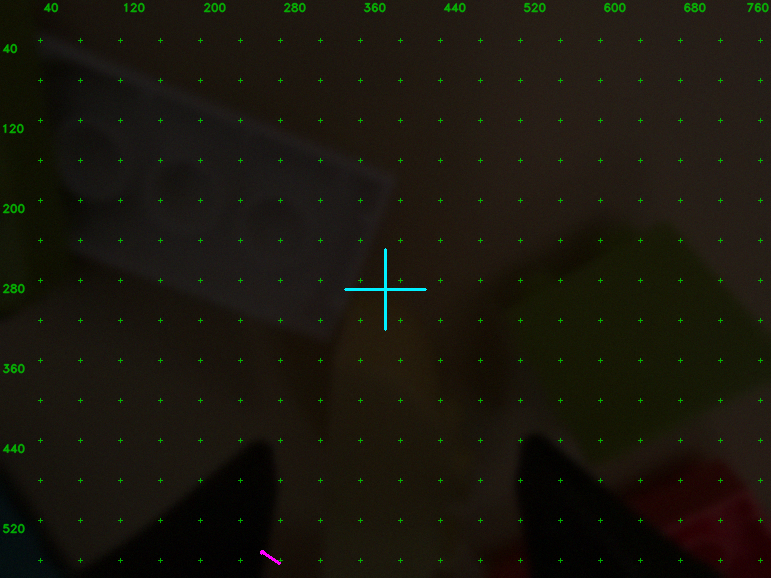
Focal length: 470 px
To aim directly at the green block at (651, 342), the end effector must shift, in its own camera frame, up.
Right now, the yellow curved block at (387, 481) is 2.0 centimeters from the gripper tips.
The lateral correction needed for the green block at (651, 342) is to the right.
